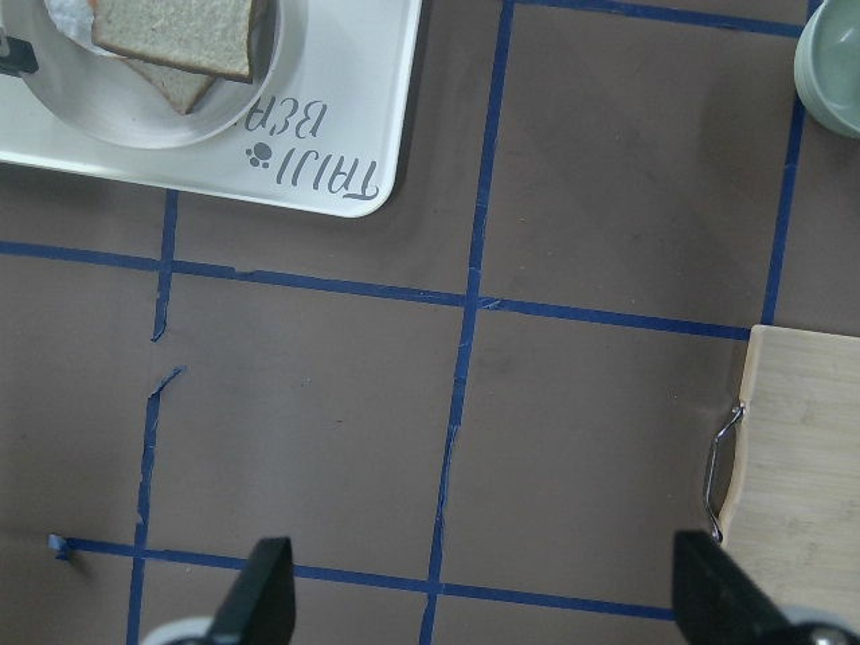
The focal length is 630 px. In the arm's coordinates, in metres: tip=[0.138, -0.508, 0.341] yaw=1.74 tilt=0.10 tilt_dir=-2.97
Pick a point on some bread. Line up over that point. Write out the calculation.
Bread: at (202, 36)
Spot straight below the gripper: (449, 388)
Gap right in the picture ≈ -0.171 m
Gap up in the picture ≈ 0.258 m
Picture right, in the arm's axes = (cos(yaw), sin(yaw)) = (cos(1.74), sin(1.74)) = (-0.168, 0.986)
Picture up, in the arm's axes = (-sin(yaw), cos(yaw)) = (-0.986, -0.168)
Move = gap right × picture right + gap up × picture up = -0.171 × (-0.168, 0.986) + 0.258 × (-0.986, -0.168) = (-0.226, -0.212) m
Goal = tip + move = (0.138, -0.508) + (-0.226, -0.212) = (-0.088, -0.720) m
Distance to move = √((-0.226)² + (-0.212)²) = 0.310 m
Lined up already (within 0.02 m)? 0.310 ≥ 0.02, so no
